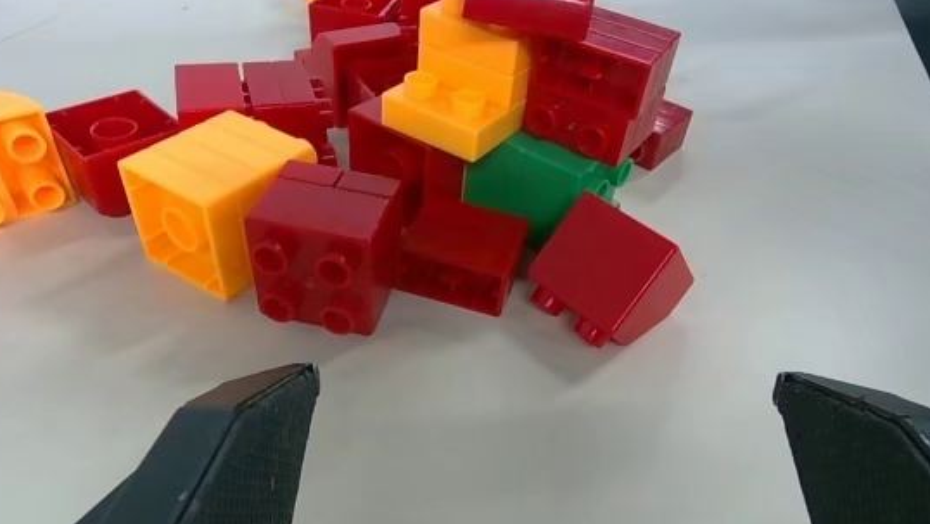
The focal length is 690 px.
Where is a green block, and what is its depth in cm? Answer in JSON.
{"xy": [533, 180], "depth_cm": 18.6}
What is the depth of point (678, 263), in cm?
16.9
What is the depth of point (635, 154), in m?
0.23
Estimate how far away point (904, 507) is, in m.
0.07
